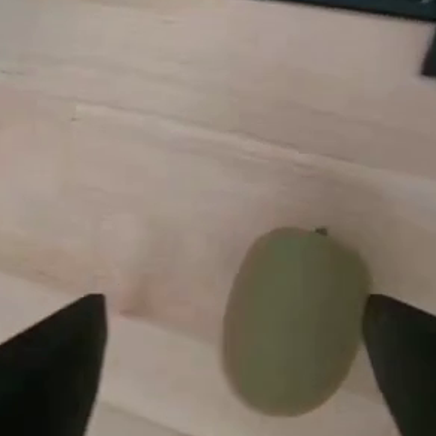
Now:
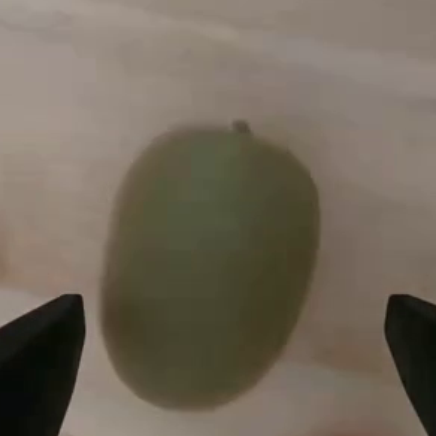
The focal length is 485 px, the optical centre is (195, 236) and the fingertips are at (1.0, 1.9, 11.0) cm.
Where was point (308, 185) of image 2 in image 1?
[363, 273]
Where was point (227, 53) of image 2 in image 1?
[320, 175]
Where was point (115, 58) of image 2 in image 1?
[242, 171]
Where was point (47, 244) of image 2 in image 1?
[182, 293]
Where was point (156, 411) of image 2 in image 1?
[248, 419]
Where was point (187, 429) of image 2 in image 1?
[271, 433]
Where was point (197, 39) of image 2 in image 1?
[301, 163]
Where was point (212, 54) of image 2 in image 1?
[309, 175]
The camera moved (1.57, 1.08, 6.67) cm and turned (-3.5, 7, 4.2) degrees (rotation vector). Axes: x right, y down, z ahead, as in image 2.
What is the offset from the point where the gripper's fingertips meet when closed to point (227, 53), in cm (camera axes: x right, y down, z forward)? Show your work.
Match in image 1: (320, 175)
Lens distortion: small
Without the rotation = (320, 175) rotated by (3.5, -7, -4.2) degrees = (254, 140)
Parallax in y = 140 - 53 = 87 px
Pixels from centre = 140 - 236 = -96 px
Depth = (focal length * move down - pixels from centre * move ahead) / parallax = (485 * 1.08 - (-96) * 6.67) / 87 = (523.8 - (-640.32)) / 87 = 1164.12 / 87 = 13.4 cm
Right of the camera = (x - centre x) * depth / focal length = (227 - 195) * 13.4 / 485 = 0.9 cm
Down from the camera = (y - centre y) * depth / focal length = (53 - 236) * 13.4 / 485 = -5.1 cm
Offset = (right, down, depth) - fingertips = (0.9, -5.1, 13.4) - (1.0, 1.9, 11.0) = (-0.1, -7.0, 2.4) cm
If I closed now, would that point be between the fingertips? no
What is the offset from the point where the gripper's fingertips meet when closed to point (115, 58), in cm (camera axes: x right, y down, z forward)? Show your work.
Match in image 1: (242, 171)
Lens distortion: small
Without the rotation = (242, 171) rotated by (3.5, -7, -4.2) degrees = (177, 140)
Parallax in y = 140 - 58 = 82 px
Pixels from centre = 140 - 236 = -96 px
Depth = (focal length * move down - pixels from centre * move ahead) / parallax = (485 * 1.08 - (-96) * 6.67) / 82 = (523.8 - (-640.32)) / 82 = 1164.12 / 82 = 14.2 cm
Right of the camera = (x - centre x) * depth / focal length = (115 - 195) * 14.2 / 485 = -2.3 cm
Down from the camera = (y - centre y) * depth / focal length = (58 - 236) * 14.2 / 485 = -5.2 cm
Offset = (right, down, depth) - fingertips = (-2.3, -5.2, 14.2) - (1.0, 1.9, 11.0) = (-3.3, -7.1, 3.2) cm
If I closed now, would that point be between the fingertips? no
